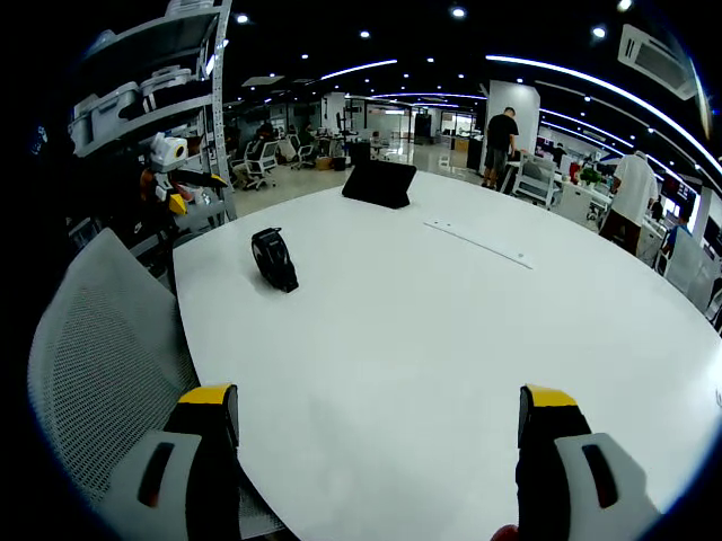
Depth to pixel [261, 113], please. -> Around 470.3 centimetres.
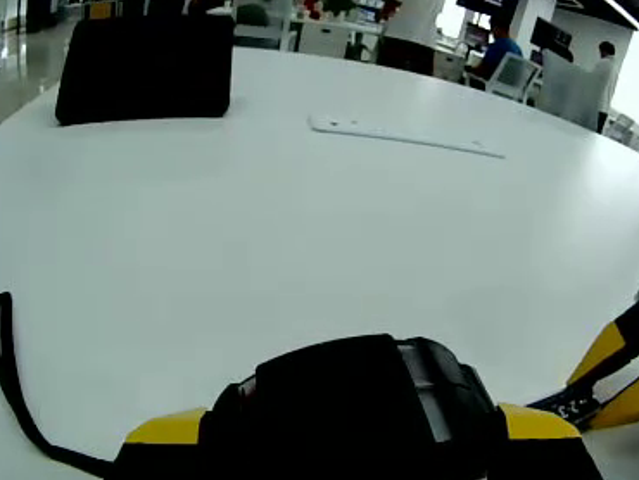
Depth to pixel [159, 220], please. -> Around 24.1 centimetres.
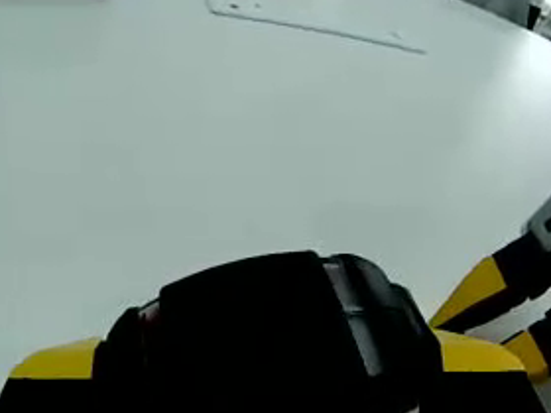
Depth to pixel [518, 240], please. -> Around 18.2 centimetres.
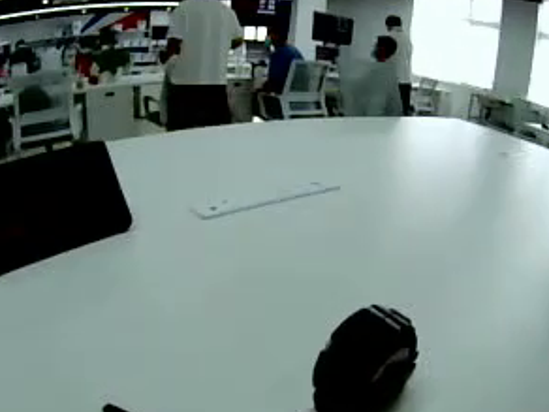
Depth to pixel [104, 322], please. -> Around 36.8 centimetres.
